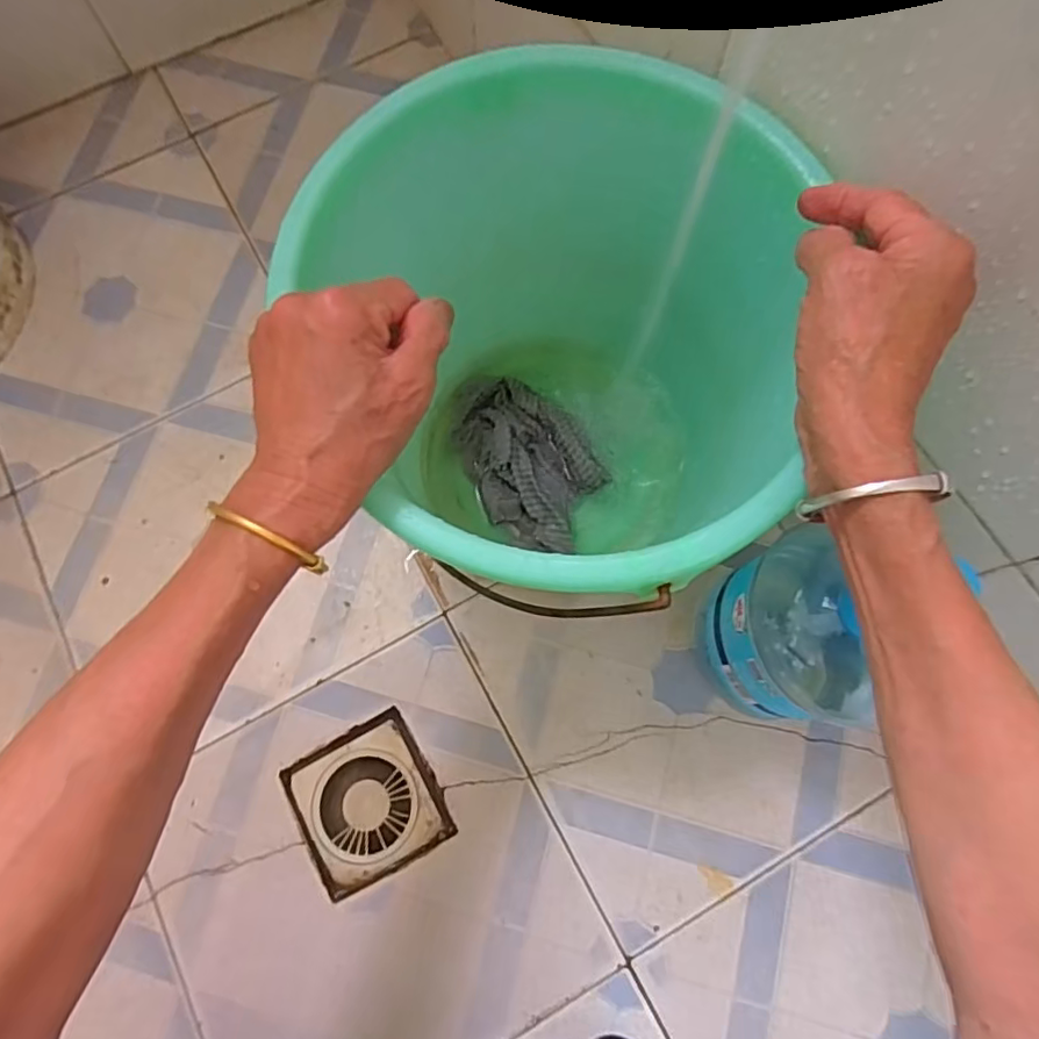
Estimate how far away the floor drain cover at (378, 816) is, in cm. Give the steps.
Edges: (302, 837), (431, 767)
Real span ≈ 12.0 cm
Apparent span = √((431 − 302)² + (837 − 767)²) = 147 px
Focal length ≈ 650 px
Depth = focal length × real span ÷ apparent span = 650 × 12.0 ÷ 147 = 53.1 cm
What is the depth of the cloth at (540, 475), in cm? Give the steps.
Edges: (473, 377), (572, 554)
Real span ≈ 17.4 cm
Apparent span = √((572 − 473)² + (554 − 377)²) = 203 px
Depth = focal length × real span ÷ apparent span = 650 × 17.4 ÷ 203 = 55.7 cm
